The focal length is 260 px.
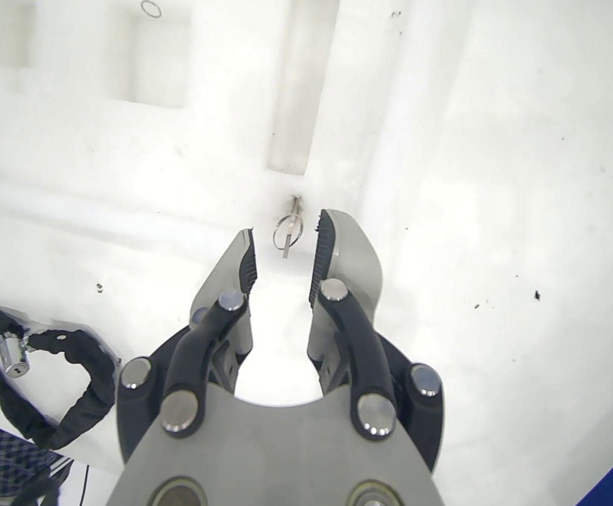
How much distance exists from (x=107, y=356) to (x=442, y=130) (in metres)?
0.333

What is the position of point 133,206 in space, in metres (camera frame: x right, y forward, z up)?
(-0.132, 0.186, 0.035)

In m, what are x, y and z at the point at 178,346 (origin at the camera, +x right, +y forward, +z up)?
(-0.037, 0.075, -0.027)

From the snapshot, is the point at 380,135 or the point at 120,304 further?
the point at 120,304

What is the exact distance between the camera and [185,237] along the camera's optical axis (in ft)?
0.635

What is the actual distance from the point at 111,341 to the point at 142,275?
0.087 metres

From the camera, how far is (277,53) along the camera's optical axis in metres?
0.127

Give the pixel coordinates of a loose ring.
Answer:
(149,8)

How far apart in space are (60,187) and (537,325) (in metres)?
0.392

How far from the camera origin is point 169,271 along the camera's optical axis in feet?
0.679

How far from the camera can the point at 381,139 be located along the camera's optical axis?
153mm

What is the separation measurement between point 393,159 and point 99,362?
11.93 inches

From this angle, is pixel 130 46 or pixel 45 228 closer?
pixel 130 46

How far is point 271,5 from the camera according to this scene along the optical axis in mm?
117

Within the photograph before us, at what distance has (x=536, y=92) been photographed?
5.78 inches

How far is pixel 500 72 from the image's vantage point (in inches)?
5.65

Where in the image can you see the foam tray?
[81, 132]

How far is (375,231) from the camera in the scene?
0.184m

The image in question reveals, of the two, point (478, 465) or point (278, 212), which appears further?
point (478, 465)
